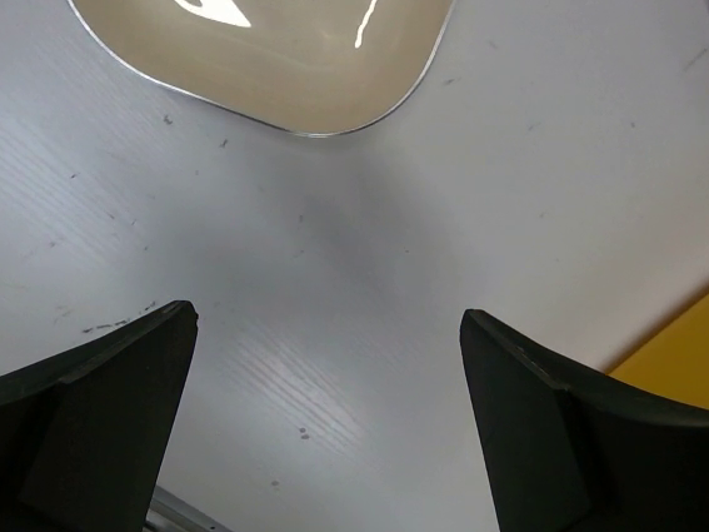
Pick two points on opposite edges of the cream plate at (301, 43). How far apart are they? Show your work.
Physical size ≈ 13.7 cm
Opposite edges: (104, 45), (437, 45)
Size in the image = 437 - 104 = 333 px
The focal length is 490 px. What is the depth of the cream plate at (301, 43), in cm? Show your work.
Distance from the camera = focal length × physical size / size in the image = 490 × 13.7 / 333 = 20.2 cm
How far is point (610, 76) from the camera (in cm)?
24.6
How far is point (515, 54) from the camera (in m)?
0.234
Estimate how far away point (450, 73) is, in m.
0.232
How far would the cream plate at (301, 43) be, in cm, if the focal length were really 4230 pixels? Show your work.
Distance from the camera = focal length × physical size / size in the image = 4230 × 13.7 / 333 = 174.0 cm
